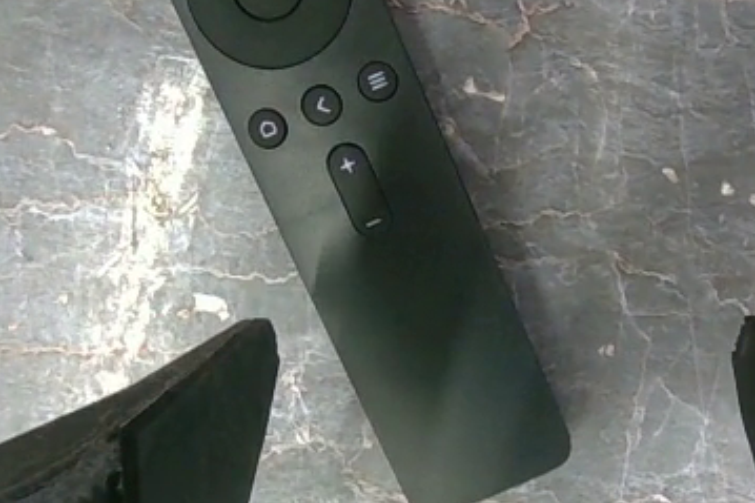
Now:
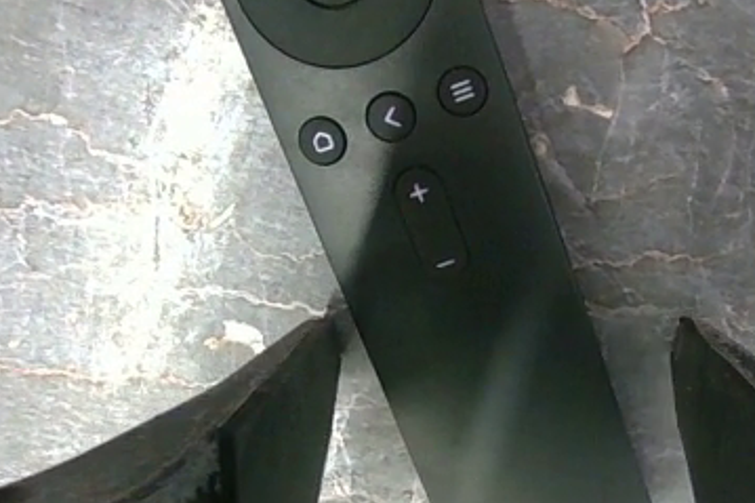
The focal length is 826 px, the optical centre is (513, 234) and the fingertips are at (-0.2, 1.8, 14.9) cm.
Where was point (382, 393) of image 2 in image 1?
[333, 348]
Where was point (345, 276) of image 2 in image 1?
[292, 243]
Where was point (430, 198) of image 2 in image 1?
[357, 170]
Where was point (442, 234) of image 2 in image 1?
[369, 199]
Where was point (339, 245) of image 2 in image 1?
[284, 214]
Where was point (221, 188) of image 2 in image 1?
[187, 179]
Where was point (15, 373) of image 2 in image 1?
[15, 353]
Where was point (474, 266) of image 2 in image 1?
[397, 225]
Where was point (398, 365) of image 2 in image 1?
[340, 315]
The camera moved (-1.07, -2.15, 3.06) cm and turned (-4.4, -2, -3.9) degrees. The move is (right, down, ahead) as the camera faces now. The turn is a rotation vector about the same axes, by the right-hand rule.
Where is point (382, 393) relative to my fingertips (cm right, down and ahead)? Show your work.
In image 1: (333, 348)
Lens distortion: small
Corrected for the turn = (333, 348) rotated by (4.4, 2, 3.9) degrees = (359, 272)
Parallax in y = 272 - 393 = -121 px
Pixels from centre = 272 - 234 = 38 px
Depth = (focal length * move down - pixels from centre * move ahead) / parallax = (826 * (-2.15) - 38 * 3.06) / (-121) = (-1775.9 - 116.28) / (-121) = -1892.18 / (-121) = 15.6 cm
Right of the camera = (x - centre x) * depth / focal length = (382 - 513) * 15.6 / 826 = -2.5 cm
Down from the camera = (y - centre y) * depth / focal length = (393 - 234) * 15.6 / 826 = 3.0 cm
Offset = (right, down, depth) - fingertips = (-2.5, 3.0, 15.6) - (-0.2, 1.8, 14.9) = (-2.3, 1.2, 0.7) cm
Between the fingers? maybe
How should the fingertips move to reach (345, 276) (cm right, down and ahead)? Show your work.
In image 1: (292, 243)
Lens distortion: small
Corrected for the turn = (292, 243) rotated by (4.4, 2, 3.9) degrees = (324, 166)
Parallax in y = 166 - 276 = -110 px
Pixels from centre = 166 - 234 = -68 px
Depth = (focal length * move down - pixels from centre * move ahead) / parallax = (826 * (-2.15) - (-68) * 3.06) / (-110) = (-1775.9 - (-208.08)) / (-110) = -1567.82 / (-110) = 14.3 cm
Right of the camera = (x - centre x) * depth / focal length = (345 - 513) * 14.3 / 826 = -2.9 cm
Down from the camera = (y - centre y) * depth / focal length = (276 - 234) * 14.3 / 826 = 0.7 cm
Offset = (right, down, depth) - fingertips = (-2.9, 0.7, 14.3) - (-0.2, 1.8, 14.9) = (-2.7, -1.1, -0.6) cm
Between the fingers? maybe
